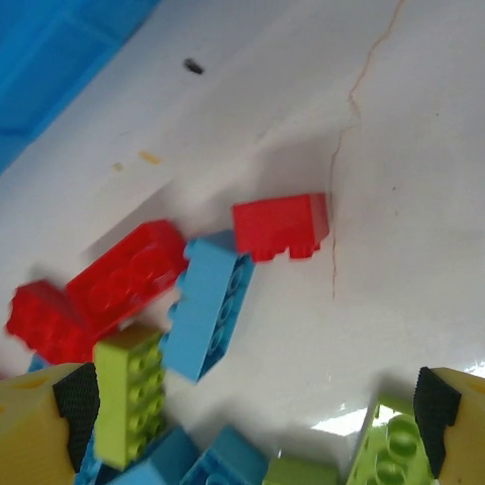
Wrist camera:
Operator: If the picture were flipped upside down, would the red lego at (x=270, y=226) be below the small green brick at (x=126, y=358)?
Robot: yes
Operator: A curtain drawn across the picture starting from the left side would cover which first, the small green brick at (x=126, y=358) or the light blue lego at (x=214, y=283)?
Robot: the small green brick
